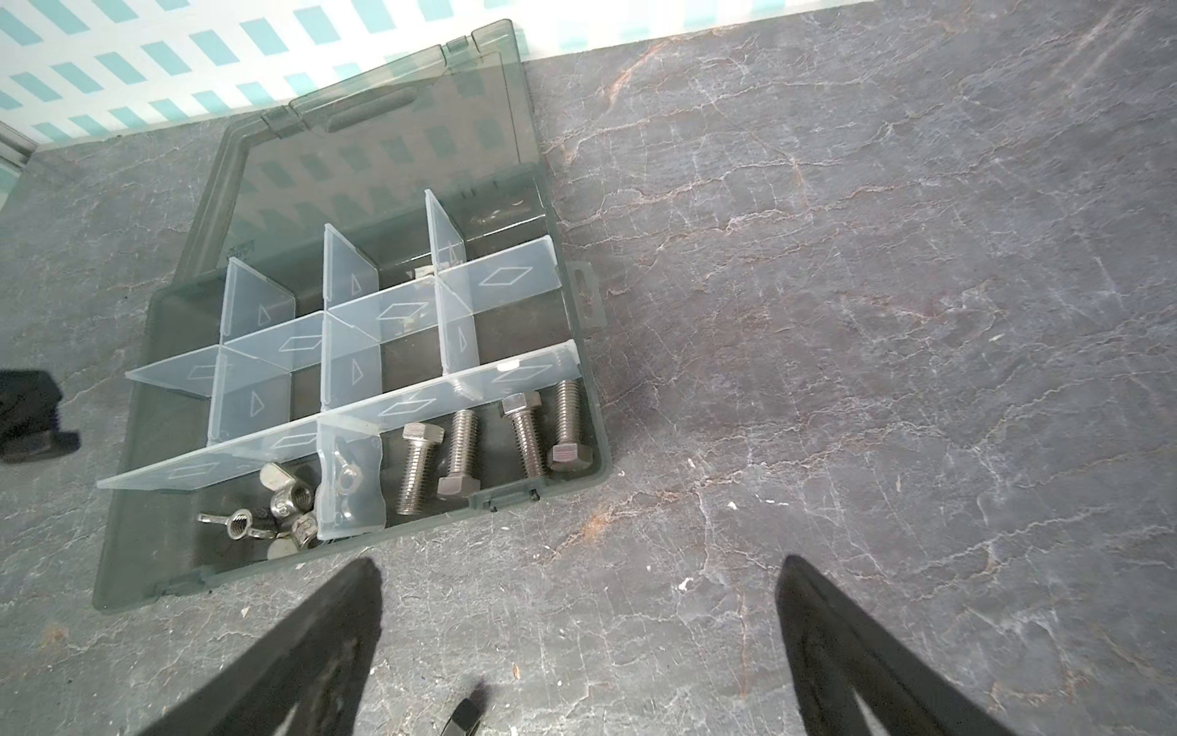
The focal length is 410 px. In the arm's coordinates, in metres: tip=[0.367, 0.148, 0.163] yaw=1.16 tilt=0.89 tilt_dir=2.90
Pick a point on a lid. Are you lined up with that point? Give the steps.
Lid: at (341, 157)
Going straight down, the gripper lands at: (627, 559)
Gap right in the image ≈ -0.248 m
Gap up in the image ≈ 0.315 m
Image right, in the arm's axes = (cos(yaw), sin(yaw)) = (cos(1.16), sin(1.16)) = (0.399, 0.917)
Image up, in the arm's axes = (-sin(yaw), cos(yaw)) = (-0.917, 0.399)
Move = gap right × image right + gap up × image up = -0.248 × (0.399, 0.917) + 0.315 × (-0.917, 0.399) = (-0.388, -0.102) m
New position = tip + move = (0.367, 0.148) + (-0.388, -0.102) = (-0.021, 0.046) m
Distance to move = √((-0.388)² + (-0.102)²) = 0.401 m
Lined up (within 0.02 m)? 0.401 ≥ 0.02, so no
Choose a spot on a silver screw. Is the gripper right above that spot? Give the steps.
Silver screw: at (463, 430)
Going straight down, the gripper lands at: (627, 559)
Gap right in the image ≈ -0.096 m
Gap up in the image ≈ 0.068 m
Image right, in the arm's axes = (cos(yaw), sin(yaw)) = (cos(1.16), sin(1.16)) = (0.399, 0.917)
Image up, in the arm's axes = (-sin(yaw), cos(yaw)) = (-0.917, 0.399)
Move = gap right × image right + gap up × image up = -0.096 × (0.399, 0.917) + 0.068 × (-0.917, 0.399) = (-0.101, -0.061) m
New position = tip + move = (0.367, 0.148) + (-0.101, -0.061) = (0.266, 0.087) m
Distance to move = √((-0.101)² + (-0.061)²) = 0.118 m
Lined up (within 0.02 m)? 0.118 ≥ 0.02, so no
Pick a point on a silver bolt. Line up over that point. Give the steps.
Silver bolt: at (423, 435)
Going straight down, the gripper lands at: (627, 559)
Gap right in the image ≈ -0.118 m
Gap up in the image ≈ 0.064 m
Image right, in the arm's axes = (cos(yaw), sin(yaw)) = (cos(1.16), sin(1.16)) = (0.399, 0.917)
Image up, in the arm's axes = (-sin(yaw), cos(yaw)) = (-0.917, 0.399)
Move = gap right × image right + gap up × image up = -0.118 × (0.399, 0.917) + 0.064 × (-0.917, 0.399) = (-0.106, -0.083) m
New position = tip + move = (0.367, 0.148) + (-0.106, -0.083) = (0.261, 0.065) m
Distance to move = √((-0.106)² + (-0.083)²) = 0.135 m
Lined up before the move (within 0.02 m)? 0.135 ≥ 0.02, so no
